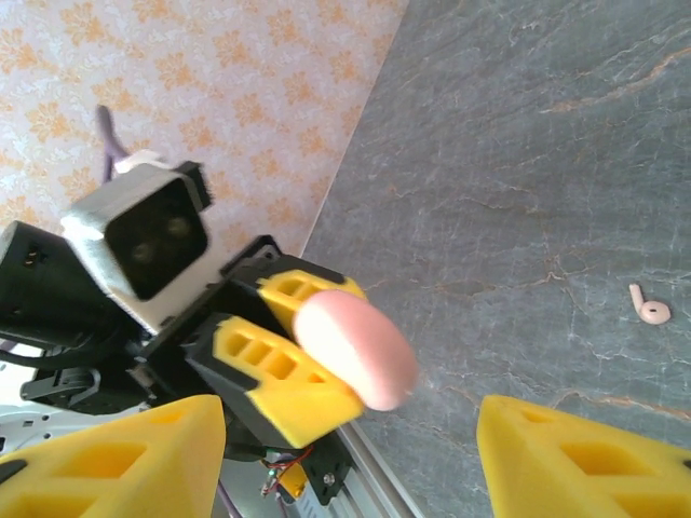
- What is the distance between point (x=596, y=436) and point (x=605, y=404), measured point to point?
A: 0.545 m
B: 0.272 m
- B: 0.272 m
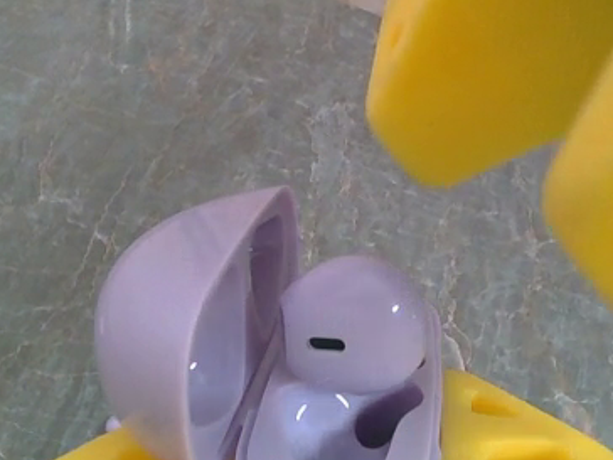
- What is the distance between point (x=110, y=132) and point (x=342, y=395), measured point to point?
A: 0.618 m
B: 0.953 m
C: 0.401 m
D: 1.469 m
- C: 0.401 m
